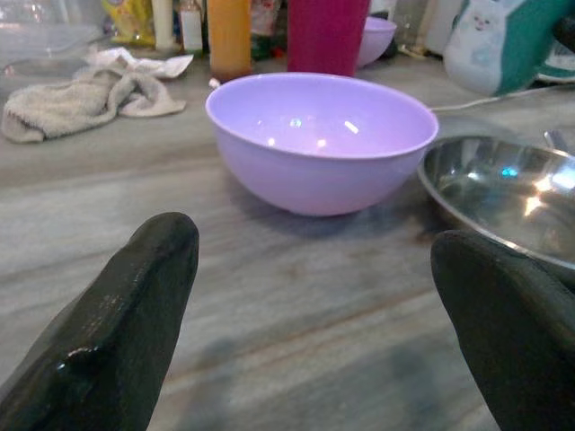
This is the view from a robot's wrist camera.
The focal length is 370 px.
Find the depth of pixel (280,233). (Unit: centimetres) Number only.
=> 21.9
Find the depth of pixel (378,93). (Unit: centimetres) Number only.
=> 26.9
Find the depth of pixel (225,248). (Unit: centimetres) Number only.
=> 20.6
Find the depth of pixel (244,251). (Unit: centimetres) Number only.
=> 20.5
Find the depth of pixel (162,74). (Unit: centimetres) Number only.
=> 44.2
Find the depth of pixel (519,26). (Unit: centimetres) Number only.
=> 25.6
How long would a straight line from pixel (378,93) to pixel (225,248) be? (Unit: centimetres) Number only.
=> 16.2
